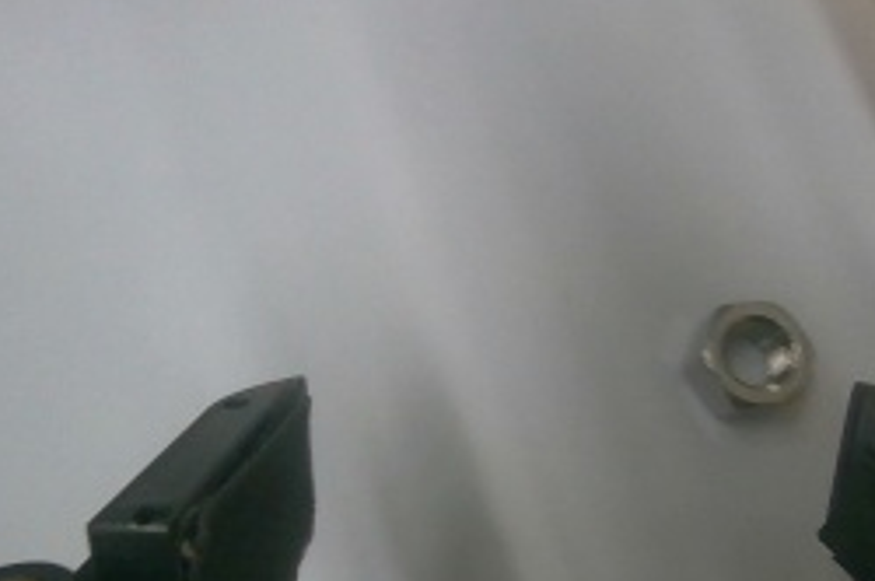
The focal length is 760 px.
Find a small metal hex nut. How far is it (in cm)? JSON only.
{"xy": [750, 348], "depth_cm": 15.4}
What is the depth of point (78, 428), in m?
0.15
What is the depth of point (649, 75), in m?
0.17
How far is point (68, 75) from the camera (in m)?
0.16
